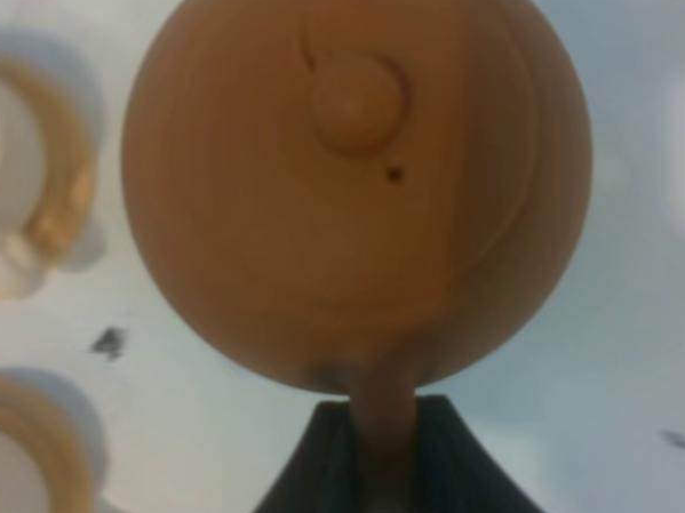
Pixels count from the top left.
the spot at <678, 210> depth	0.22 m
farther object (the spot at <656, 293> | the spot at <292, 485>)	the spot at <656, 293>
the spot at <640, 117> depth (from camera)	0.22 m
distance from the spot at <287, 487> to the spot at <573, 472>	0.16 m
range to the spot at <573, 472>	0.22 m
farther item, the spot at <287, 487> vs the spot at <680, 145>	the spot at <680, 145>
